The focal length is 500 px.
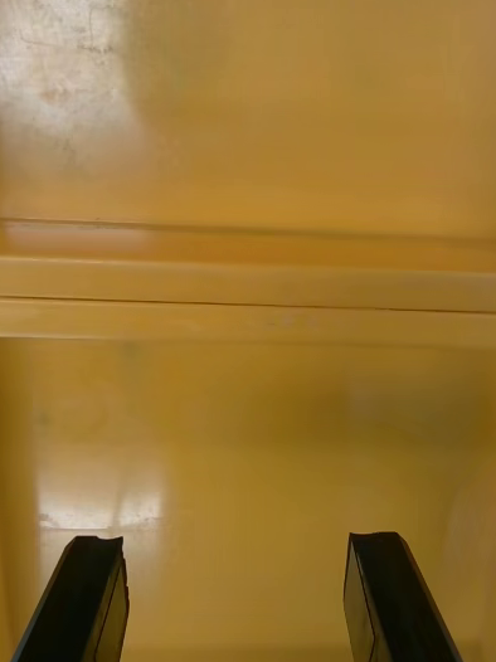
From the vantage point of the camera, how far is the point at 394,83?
21.9 cm

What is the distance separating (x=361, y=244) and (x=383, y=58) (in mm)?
82

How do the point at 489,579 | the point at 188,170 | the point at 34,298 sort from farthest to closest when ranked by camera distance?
the point at 489,579, the point at 188,170, the point at 34,298

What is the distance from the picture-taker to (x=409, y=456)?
0.281m

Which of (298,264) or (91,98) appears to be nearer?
(298,264)

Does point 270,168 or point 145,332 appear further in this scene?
point 270,168

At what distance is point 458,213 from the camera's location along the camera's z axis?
239 mm

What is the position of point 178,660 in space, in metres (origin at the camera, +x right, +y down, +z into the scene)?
(-0.045, 0.211, 0.319)

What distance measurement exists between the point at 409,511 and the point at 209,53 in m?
0.266

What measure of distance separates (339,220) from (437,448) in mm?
141

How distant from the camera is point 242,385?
0.261 metres

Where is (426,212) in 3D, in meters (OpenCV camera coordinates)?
(0.086, -0.058, 0.238)

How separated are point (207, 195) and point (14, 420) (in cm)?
15.6

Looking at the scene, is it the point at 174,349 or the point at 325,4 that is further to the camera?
the point at 174,349

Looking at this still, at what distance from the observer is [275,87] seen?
217 millimetres

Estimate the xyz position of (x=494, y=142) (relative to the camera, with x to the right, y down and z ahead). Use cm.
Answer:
(11.6, -8.9, 23.0)

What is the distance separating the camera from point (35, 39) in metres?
0.205

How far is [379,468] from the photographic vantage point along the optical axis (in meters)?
0.282

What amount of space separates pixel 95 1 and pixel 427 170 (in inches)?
6.49

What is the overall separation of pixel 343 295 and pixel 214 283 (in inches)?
1.86

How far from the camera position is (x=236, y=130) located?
222 millimetres

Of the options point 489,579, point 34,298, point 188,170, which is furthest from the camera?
point 489,579

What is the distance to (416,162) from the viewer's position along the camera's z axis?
23.1 centimetres
